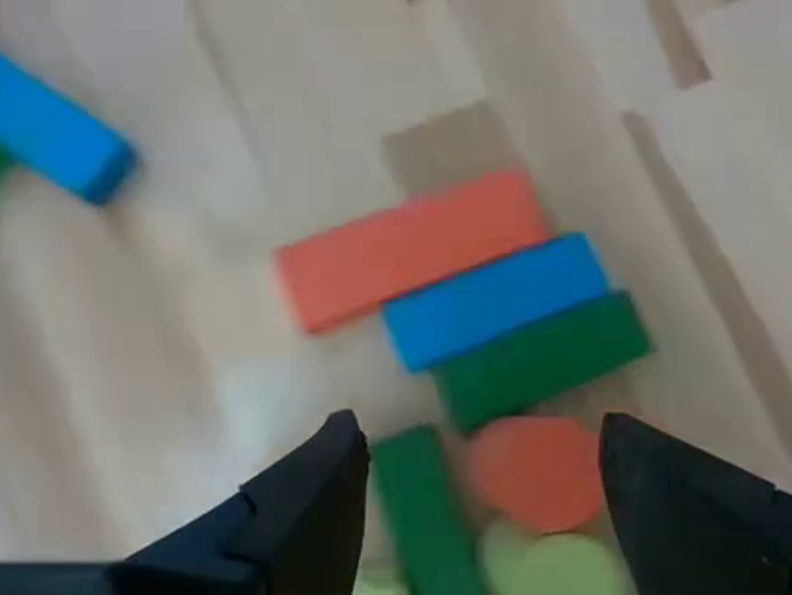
the short green bar at 432,540 distance from fingertips: 0.096m
lateral and vertical end effector move to the red cylinder at 534,471: right: 0.017m and down: 0.028m
left or right from the gripper to the pale green cylinder at 560,594: right
tool tip to the pale green cylinder at 560,594 along axis: 0.024m
the red cylinder at 534,471 approach depth from the gripper tips: 0.037m
